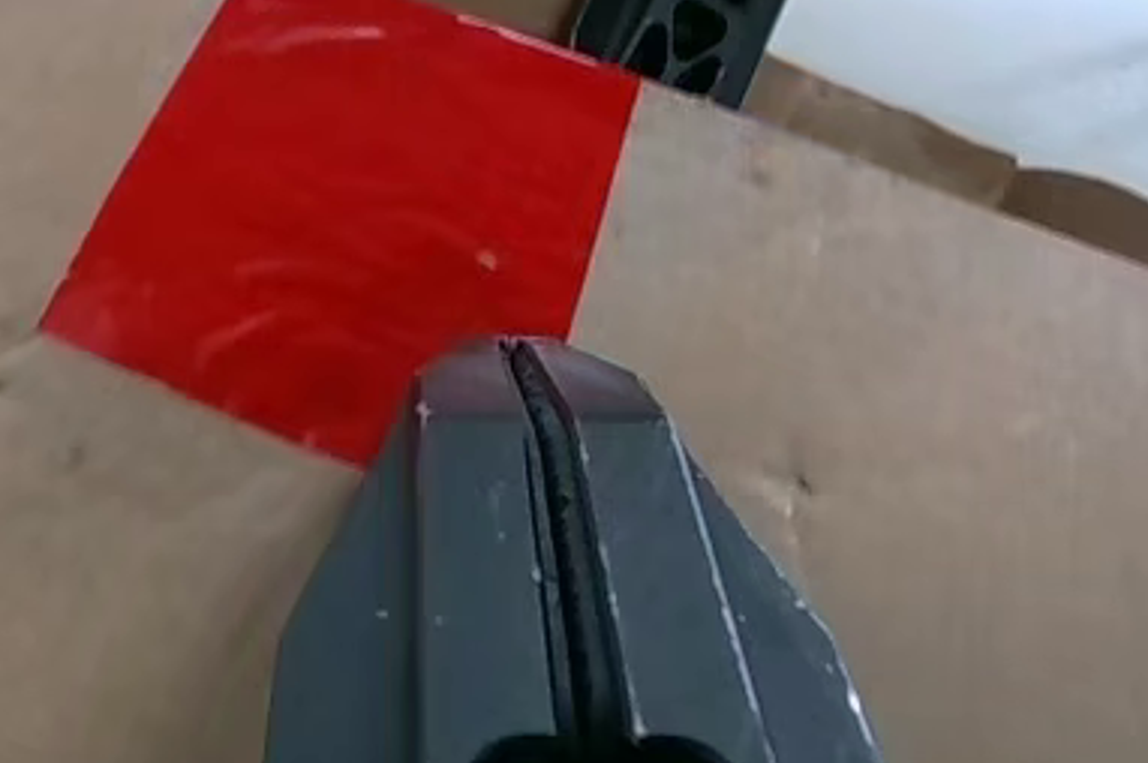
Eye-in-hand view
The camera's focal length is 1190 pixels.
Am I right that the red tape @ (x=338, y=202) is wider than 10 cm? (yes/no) No.
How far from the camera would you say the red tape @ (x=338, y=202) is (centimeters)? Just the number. 11.5
